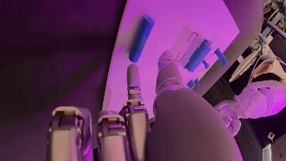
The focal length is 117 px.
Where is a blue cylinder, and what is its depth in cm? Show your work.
Position in the image: (142, 37)
Edges: (131, 60), (149, 16)
Size in pixels = √((149 - 131)² + (60 - 16)²) = 48 px
Actual size ≈ 4.8 cm
Depth = focal length · actual size / size in pixels = 117 · 4.8 / 48 = 11.7 cm
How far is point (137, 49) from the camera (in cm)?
13.0
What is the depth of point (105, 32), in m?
0.111
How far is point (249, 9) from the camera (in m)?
0.238
